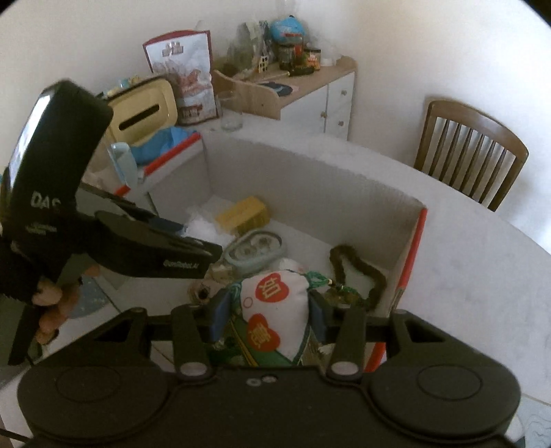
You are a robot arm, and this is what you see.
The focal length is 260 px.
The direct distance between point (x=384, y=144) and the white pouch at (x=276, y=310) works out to 44.2 in.
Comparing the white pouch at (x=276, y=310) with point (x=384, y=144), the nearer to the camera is the white pouch at (x=276, y=310).
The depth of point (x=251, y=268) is 10.1 in.
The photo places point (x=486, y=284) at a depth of 9.9 in.
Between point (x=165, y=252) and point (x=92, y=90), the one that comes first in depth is point (x=165, y=252).
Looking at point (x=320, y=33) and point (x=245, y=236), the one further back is point (x=320, y=33).
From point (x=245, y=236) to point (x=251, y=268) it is 1.8 in.
